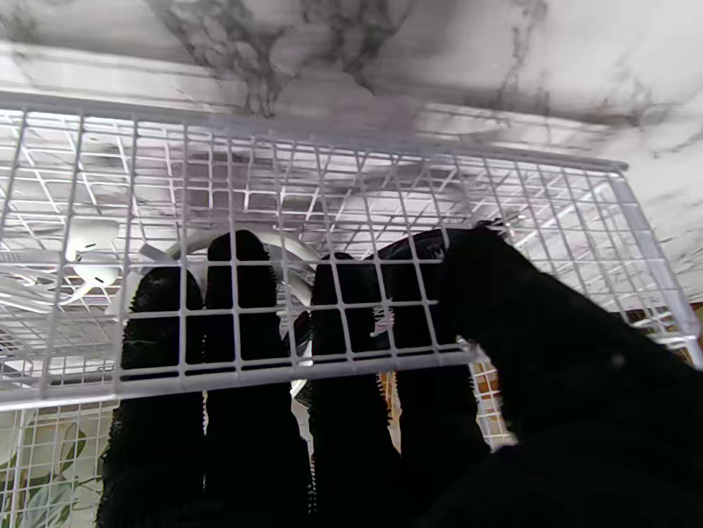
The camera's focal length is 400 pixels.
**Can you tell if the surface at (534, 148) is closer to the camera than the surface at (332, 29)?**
no

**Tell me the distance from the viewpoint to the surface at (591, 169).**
0.173 meters or so.

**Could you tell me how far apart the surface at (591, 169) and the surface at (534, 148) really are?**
Roughly 0.028 meters.

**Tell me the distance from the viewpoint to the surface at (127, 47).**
0.115 meters, roughly.

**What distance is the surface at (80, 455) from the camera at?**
Somewhere near 0.636 meters.

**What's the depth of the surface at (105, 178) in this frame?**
Around 0.163 meters.

